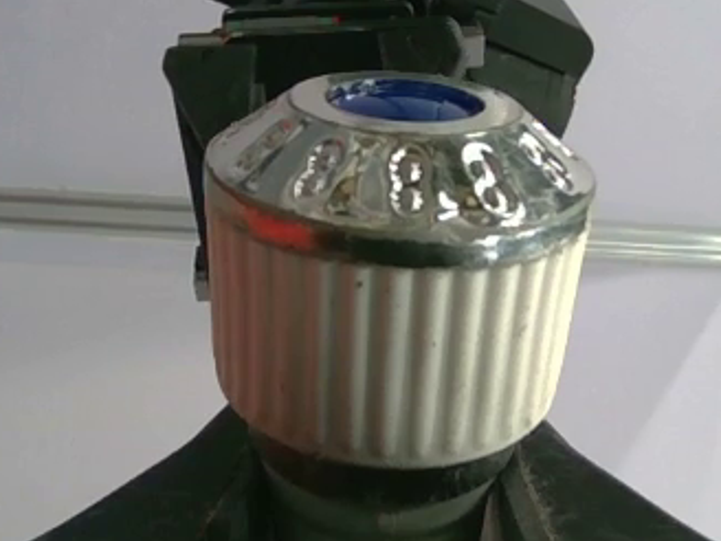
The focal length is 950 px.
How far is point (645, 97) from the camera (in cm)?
86.4
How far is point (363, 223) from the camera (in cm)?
8.4
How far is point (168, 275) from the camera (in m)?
0.888
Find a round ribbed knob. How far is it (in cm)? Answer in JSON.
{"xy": [396, 192], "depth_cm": 8.6}
